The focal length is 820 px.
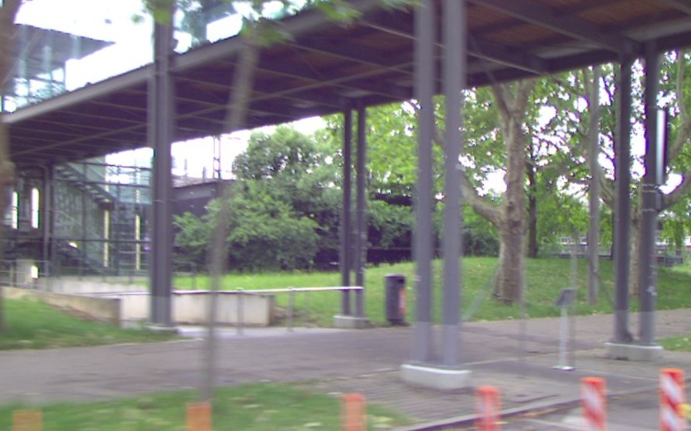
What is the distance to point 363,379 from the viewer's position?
417 inches

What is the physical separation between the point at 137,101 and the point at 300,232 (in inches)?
755

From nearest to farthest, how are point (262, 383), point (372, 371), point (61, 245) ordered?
point (262, 383), point (372, 371), point (61, 245)

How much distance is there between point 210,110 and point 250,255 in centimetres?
1705

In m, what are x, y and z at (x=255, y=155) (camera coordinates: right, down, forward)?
(-4.37, -2.77, 39.57)

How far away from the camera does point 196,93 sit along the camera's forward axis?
17.9 metres

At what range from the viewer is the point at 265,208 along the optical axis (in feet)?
122

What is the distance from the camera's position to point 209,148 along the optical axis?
1597 inches

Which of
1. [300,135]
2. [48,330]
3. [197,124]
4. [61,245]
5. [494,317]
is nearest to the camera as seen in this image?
[48,330]

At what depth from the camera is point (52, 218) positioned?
31487 millimetres

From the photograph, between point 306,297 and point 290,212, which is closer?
point 306,297

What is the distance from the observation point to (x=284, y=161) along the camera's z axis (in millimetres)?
40533

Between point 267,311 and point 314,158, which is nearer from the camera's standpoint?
point 267,311

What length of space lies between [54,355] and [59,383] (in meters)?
2.15

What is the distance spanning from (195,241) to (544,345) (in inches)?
956

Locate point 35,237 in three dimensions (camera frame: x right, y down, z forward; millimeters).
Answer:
(-11964, 824, 31100)

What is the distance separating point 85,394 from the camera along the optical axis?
28.6ft

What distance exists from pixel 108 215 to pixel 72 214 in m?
1.65

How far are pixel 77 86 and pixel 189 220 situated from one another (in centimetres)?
2125

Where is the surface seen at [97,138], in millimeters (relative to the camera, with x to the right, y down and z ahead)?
(-7737, -2300, 25406)

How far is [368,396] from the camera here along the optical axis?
932 cm

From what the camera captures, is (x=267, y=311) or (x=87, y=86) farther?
(x=267, y=311)

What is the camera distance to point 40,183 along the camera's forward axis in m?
33.0
